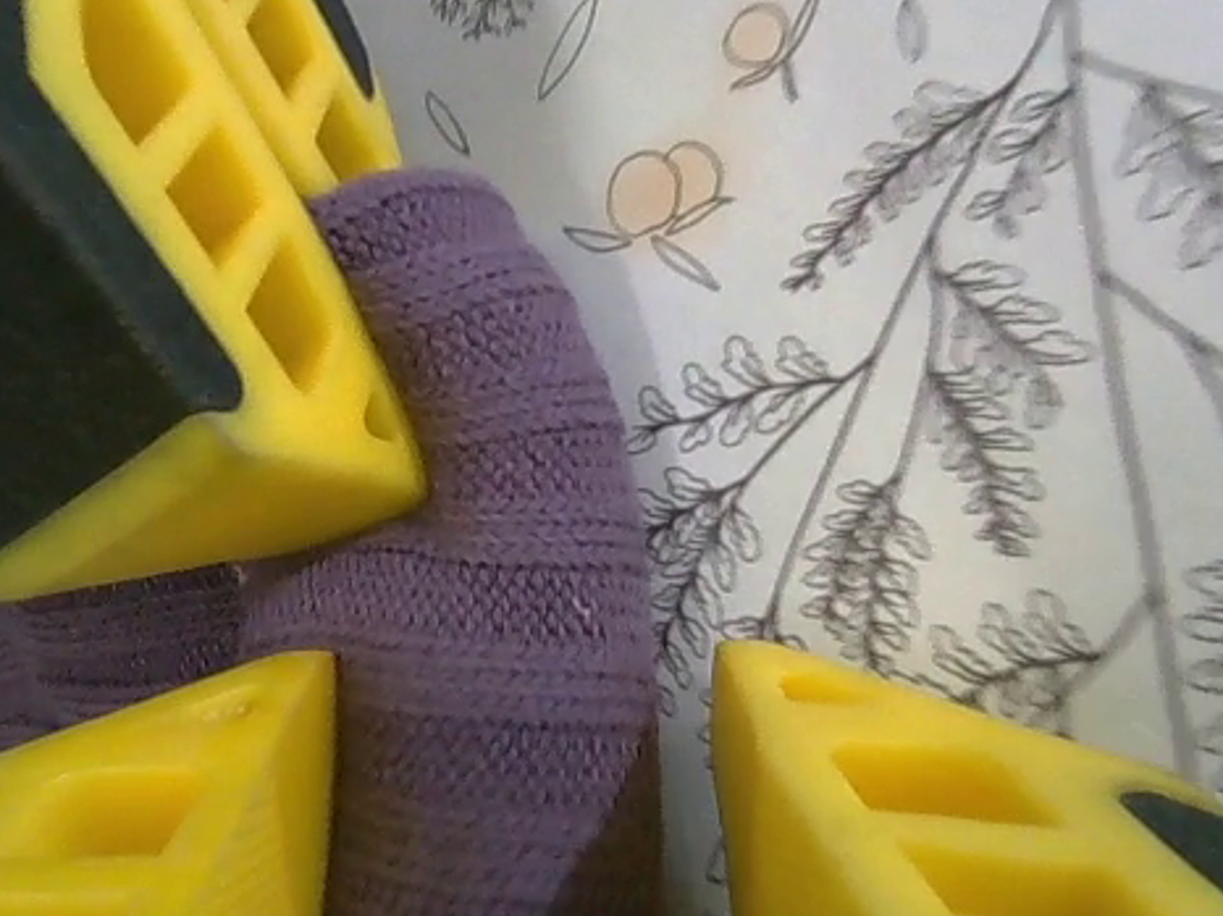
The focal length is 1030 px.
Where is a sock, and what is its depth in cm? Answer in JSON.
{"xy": [481, 620], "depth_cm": 8.9}
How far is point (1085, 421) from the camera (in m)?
0.088
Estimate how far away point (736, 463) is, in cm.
10.4
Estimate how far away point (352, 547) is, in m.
0.095
